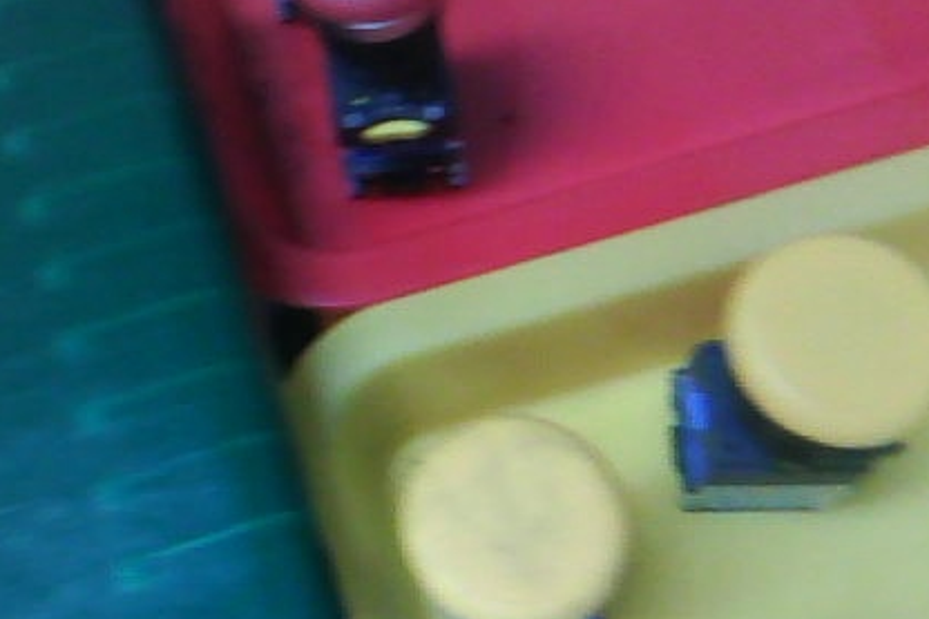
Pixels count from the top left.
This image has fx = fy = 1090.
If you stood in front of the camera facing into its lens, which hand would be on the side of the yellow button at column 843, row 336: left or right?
left
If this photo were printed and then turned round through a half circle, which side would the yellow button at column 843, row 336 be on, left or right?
left
